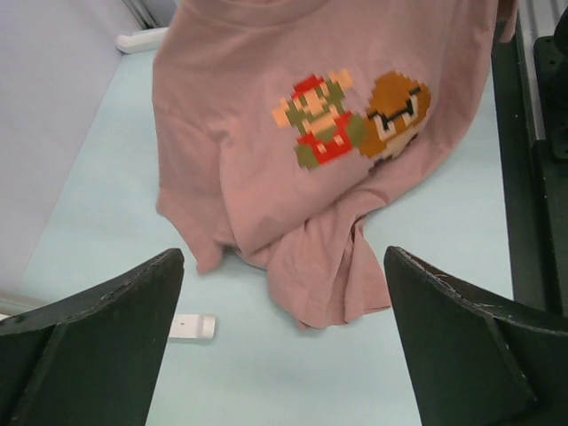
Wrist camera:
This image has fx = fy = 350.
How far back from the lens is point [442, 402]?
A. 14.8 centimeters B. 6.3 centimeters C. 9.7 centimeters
C
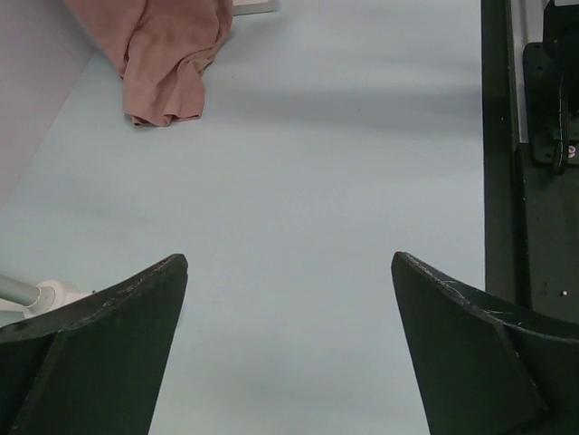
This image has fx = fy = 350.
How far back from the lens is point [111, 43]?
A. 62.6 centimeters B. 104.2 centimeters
A
